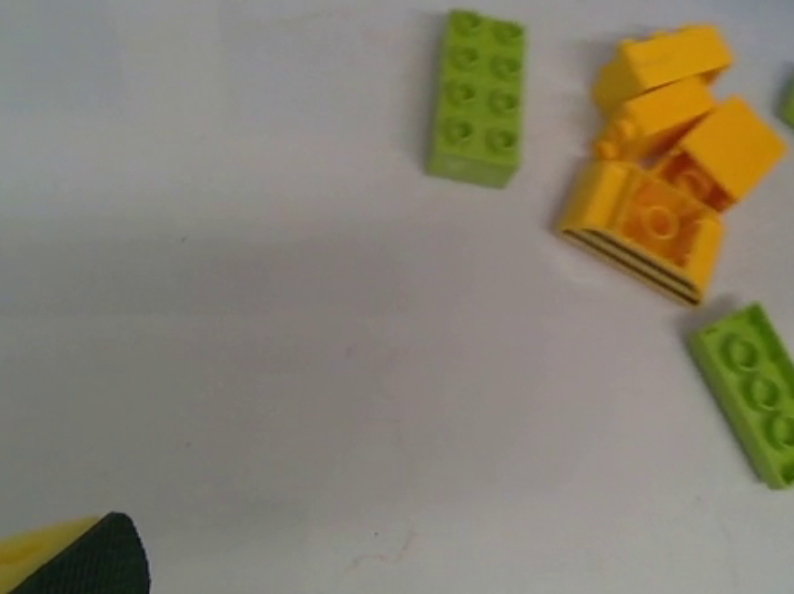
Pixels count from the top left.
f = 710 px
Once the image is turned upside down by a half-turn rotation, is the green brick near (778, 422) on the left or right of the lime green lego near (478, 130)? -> left
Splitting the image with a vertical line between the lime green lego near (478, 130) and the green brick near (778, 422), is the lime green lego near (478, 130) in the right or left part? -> left
